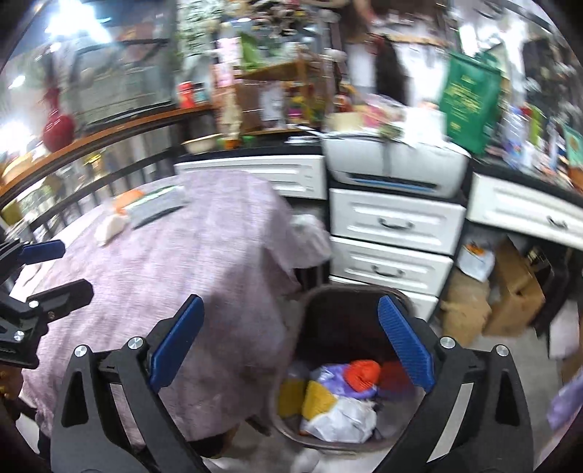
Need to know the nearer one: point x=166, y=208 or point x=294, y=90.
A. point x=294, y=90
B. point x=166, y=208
B
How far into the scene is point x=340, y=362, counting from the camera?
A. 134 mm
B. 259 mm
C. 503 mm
C
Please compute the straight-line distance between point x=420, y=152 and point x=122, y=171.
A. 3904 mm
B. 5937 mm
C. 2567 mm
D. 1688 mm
D
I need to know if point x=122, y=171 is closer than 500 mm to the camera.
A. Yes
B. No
B
